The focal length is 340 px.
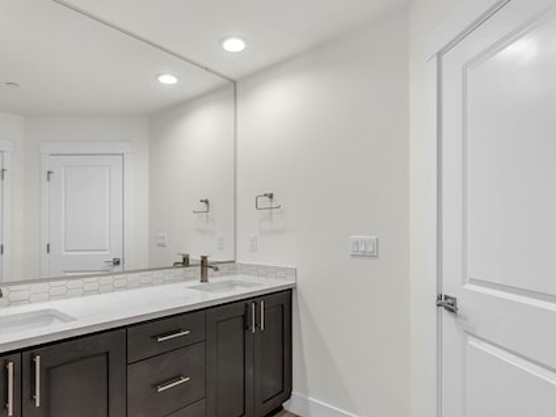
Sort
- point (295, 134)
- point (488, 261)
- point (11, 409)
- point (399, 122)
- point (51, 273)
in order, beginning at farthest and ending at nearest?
point (295, 134)
point (399, 122)
point (51, 273)
point (488, 261)
point (11, 409)

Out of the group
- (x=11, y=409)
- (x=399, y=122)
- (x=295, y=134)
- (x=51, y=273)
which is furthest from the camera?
(x=295, y=134)

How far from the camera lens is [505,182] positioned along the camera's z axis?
1316 millimetres

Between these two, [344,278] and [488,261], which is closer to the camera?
[488,261]

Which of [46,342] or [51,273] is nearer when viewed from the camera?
[46,342]

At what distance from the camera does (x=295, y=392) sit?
7.60ft

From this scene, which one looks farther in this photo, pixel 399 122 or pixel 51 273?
pixel 399 122

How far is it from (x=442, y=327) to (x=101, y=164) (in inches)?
79.3

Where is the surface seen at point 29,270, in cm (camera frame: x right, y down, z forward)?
(-128, 32, 162)

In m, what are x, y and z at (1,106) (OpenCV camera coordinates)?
(-1.35, -0.49, 1.58)

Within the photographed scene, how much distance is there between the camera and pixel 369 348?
204 cm

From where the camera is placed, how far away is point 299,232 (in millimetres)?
2370

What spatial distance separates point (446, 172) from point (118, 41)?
6.43 feet

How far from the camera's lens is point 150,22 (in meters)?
2.03

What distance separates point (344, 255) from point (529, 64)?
1.26 meters

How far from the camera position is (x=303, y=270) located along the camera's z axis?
235cm

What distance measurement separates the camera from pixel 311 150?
2360 millimetres

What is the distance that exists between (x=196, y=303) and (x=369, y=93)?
1572 millimetres

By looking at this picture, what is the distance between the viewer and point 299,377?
7.59 ft

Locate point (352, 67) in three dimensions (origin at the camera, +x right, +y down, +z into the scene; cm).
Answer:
(44, -86, 224)

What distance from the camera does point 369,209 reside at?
209 cm

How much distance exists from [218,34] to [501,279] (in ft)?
6.58

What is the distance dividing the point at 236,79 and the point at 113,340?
7.21 ft
